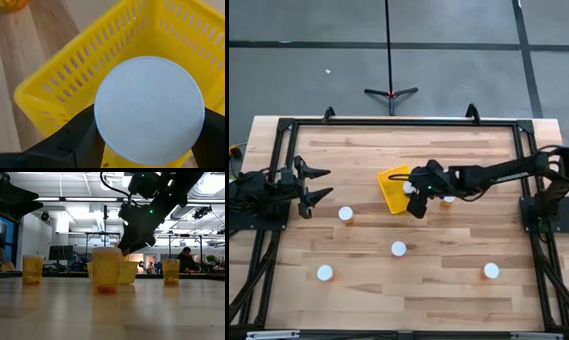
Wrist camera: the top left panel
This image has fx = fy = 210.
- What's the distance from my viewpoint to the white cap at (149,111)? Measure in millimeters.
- About 80mm from the camera.
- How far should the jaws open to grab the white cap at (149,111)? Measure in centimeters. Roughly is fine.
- I'd say 4cm.
